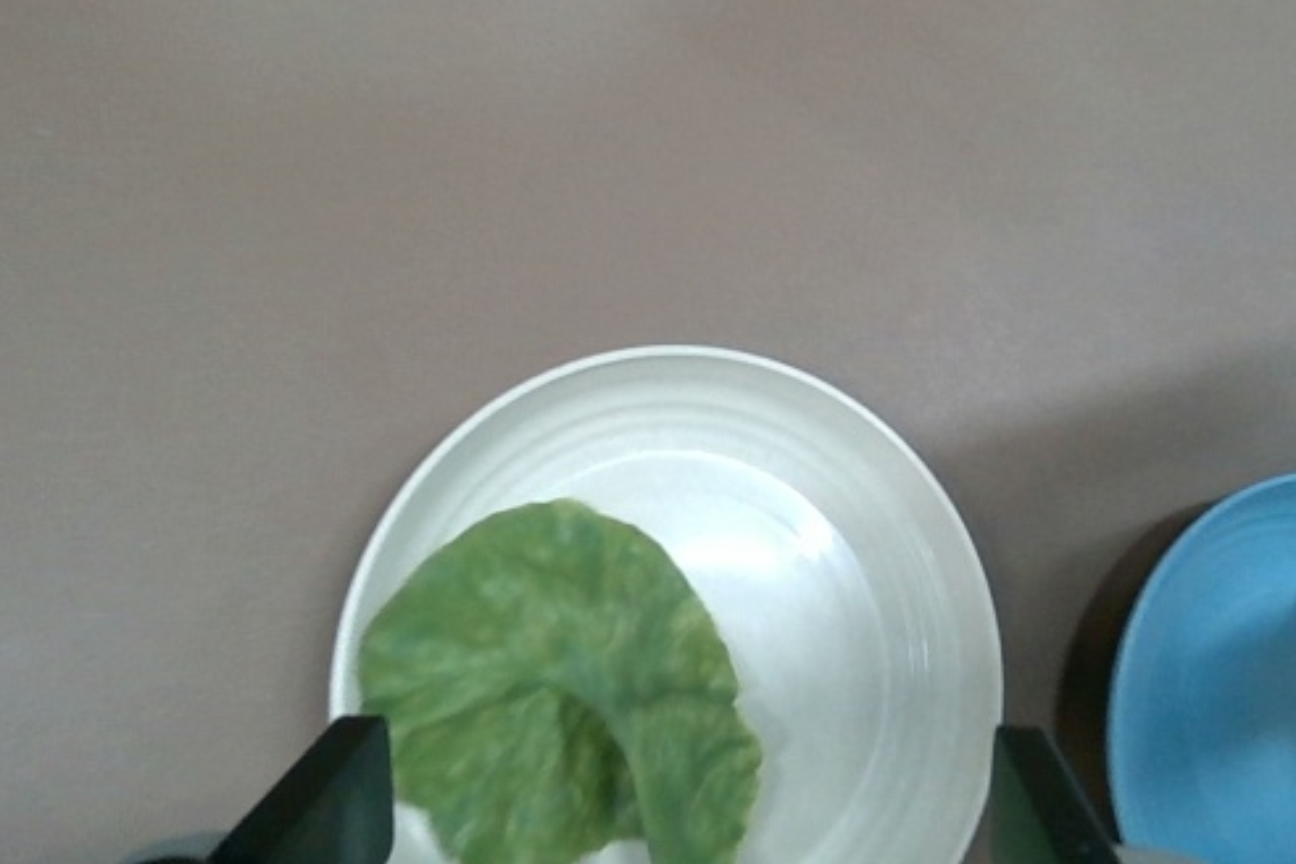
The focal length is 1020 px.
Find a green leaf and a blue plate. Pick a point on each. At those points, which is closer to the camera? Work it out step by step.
Green leaf: pixel (546, 667), depth ≈ 29.0 cm
Blue plate: pixel (1249, 770), depth ≈ 35.0 cm
Depths: 29.0 < 35.0
Closer: green leaf
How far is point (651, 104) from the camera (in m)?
0.360
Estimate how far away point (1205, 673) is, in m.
0.353
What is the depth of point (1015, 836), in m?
0.134
